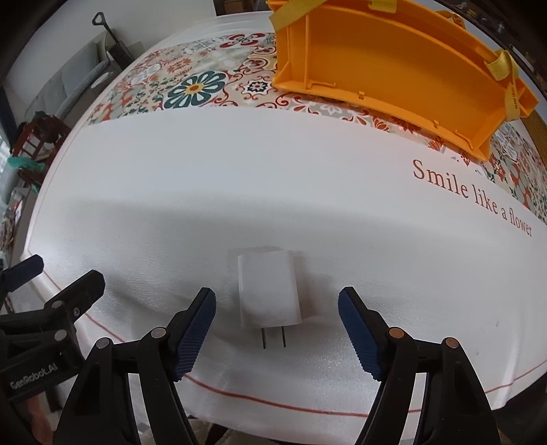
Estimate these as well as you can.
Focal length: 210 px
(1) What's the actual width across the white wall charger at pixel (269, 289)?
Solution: 3.5cm or so.
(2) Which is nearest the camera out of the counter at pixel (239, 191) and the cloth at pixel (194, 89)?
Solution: Going with the counter.
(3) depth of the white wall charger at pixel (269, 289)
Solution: Around 12.3cm.
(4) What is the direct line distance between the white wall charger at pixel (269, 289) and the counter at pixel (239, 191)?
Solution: Roughly 8.6cm in a straight line.
